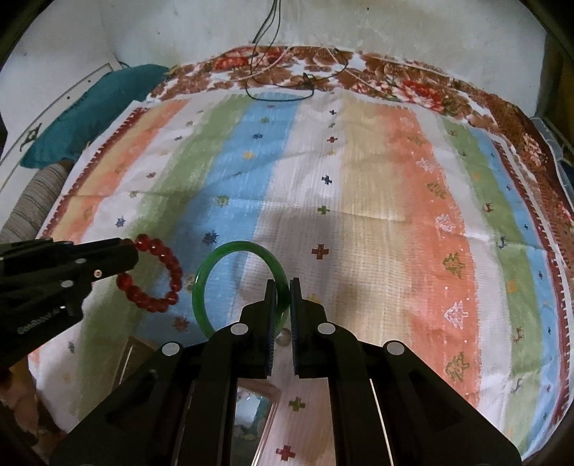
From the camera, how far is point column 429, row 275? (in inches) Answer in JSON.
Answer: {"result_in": 9.0}
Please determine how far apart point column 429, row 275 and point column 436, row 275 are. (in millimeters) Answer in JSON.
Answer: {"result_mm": 11}
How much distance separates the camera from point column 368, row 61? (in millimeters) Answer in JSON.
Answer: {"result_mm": 534}
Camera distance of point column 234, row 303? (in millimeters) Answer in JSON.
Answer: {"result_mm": 228}
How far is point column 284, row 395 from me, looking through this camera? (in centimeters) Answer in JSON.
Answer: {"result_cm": 17.3}
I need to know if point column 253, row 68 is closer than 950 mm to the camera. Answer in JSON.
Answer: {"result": true}
